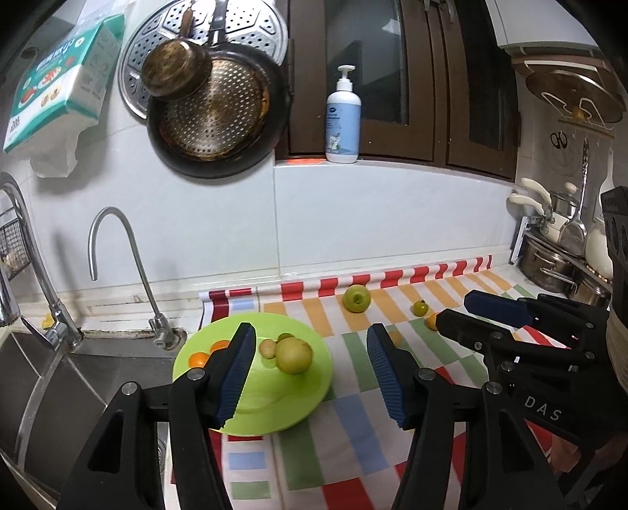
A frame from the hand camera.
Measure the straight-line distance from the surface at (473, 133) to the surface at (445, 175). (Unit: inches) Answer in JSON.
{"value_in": 8.6}
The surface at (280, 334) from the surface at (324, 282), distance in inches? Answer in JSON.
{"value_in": 5.4}
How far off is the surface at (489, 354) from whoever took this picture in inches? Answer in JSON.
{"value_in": 3.5}
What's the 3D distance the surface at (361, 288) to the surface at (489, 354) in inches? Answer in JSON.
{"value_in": 12.8}
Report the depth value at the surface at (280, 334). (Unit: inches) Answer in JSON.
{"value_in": 14.2}
